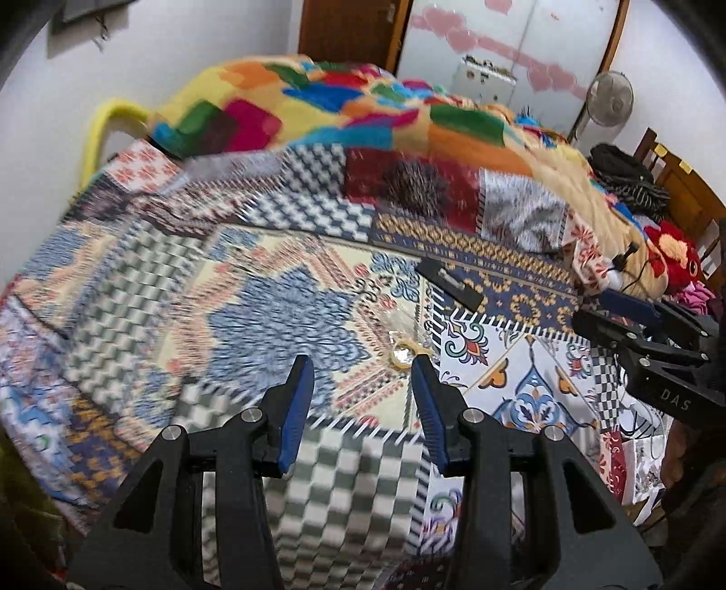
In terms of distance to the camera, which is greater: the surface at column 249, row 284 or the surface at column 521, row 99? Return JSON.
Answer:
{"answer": "surface at column 521, row 99"}
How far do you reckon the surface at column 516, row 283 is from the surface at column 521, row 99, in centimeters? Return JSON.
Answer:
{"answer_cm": 198.8}
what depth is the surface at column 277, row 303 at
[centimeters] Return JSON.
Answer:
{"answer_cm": 23.2}
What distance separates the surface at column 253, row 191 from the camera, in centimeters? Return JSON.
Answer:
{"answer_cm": 32.5}
